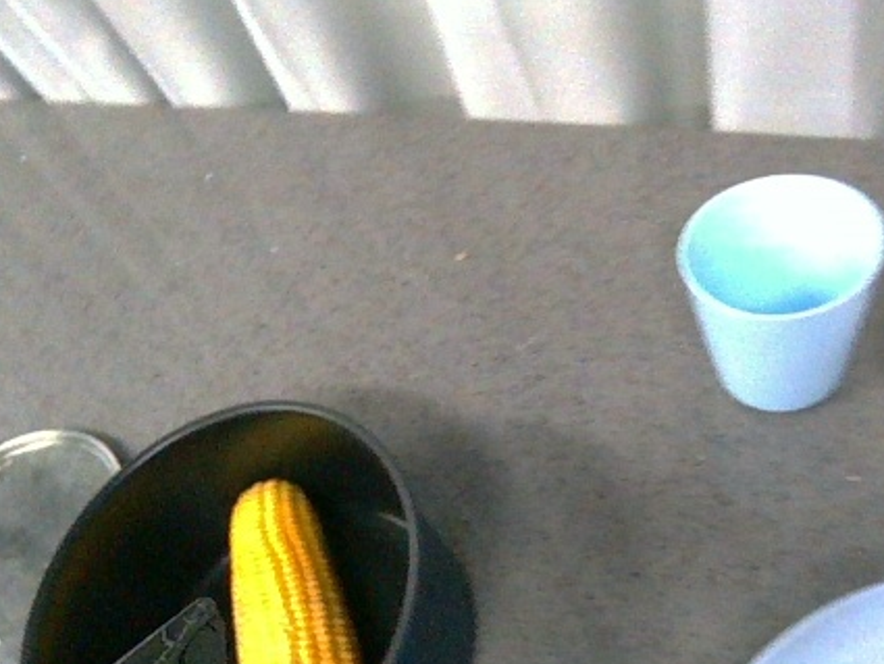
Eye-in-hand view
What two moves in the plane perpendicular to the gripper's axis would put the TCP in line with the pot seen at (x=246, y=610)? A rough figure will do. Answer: left 11 centimeters and down 17 centimeters
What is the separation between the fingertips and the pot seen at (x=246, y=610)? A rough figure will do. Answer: 28 centimeters
